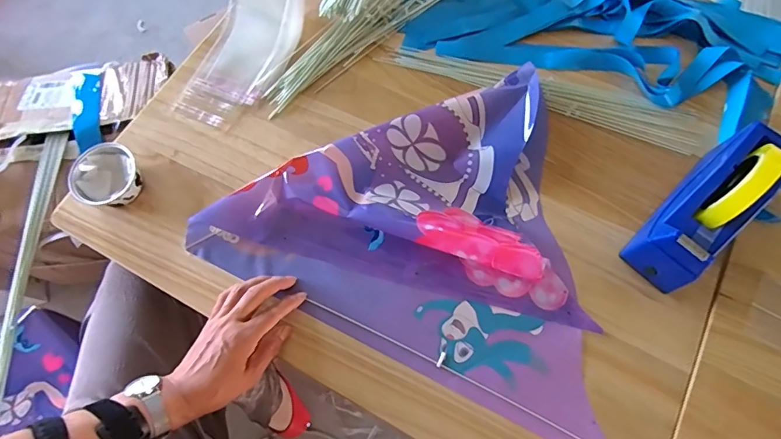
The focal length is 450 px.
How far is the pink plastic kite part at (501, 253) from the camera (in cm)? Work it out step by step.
Edges: (416, 224), (568, 292)
Physical size ≈ 19.6 cm
Size in the image = √((568 - 416)² + (292 - 224)²) = 167 px
Distance = focal length · physical size / size in the image = 450 · 19.6 / 167 = 52.8 cm
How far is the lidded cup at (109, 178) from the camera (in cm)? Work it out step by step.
Edges: (67, 180), (141, 181)
Physical size ≈ 9.5 cm
Size in the image = √((141 - 67)² + (181 - 180)²) = 74 px
Distance = focal length · physical size / size in the image = 450 · 9.5 / 74 = 57.8 cm
